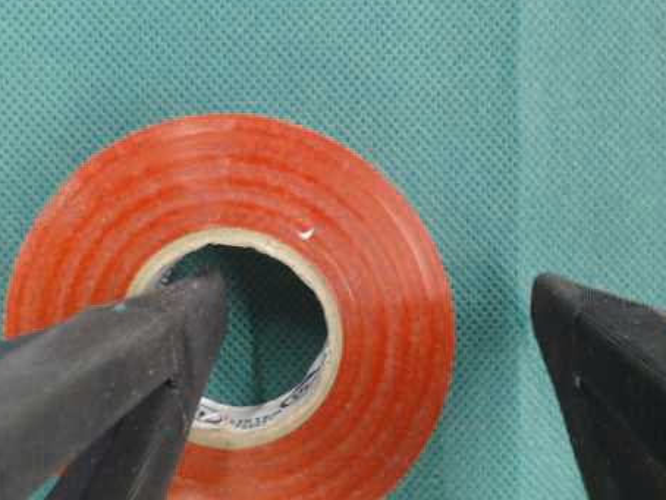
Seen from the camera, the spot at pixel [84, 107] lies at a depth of 16.6 cm.
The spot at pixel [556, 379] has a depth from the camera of 15.1 cm.
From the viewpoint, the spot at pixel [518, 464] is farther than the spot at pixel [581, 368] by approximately 3.4 cm.
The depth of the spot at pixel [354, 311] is 14.9 cm.
